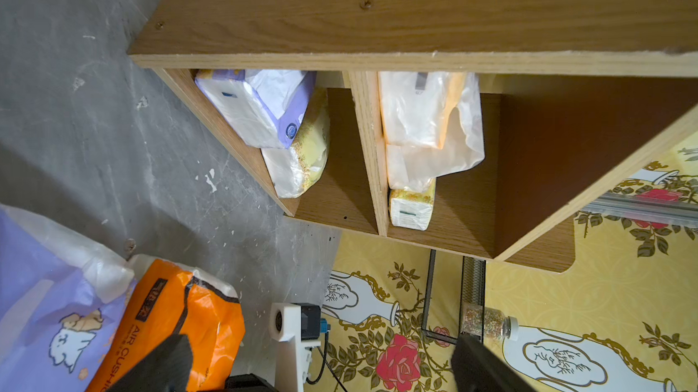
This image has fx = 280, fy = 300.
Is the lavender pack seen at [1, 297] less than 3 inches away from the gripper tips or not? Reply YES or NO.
NO
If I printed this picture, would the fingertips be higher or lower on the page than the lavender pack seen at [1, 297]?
lower
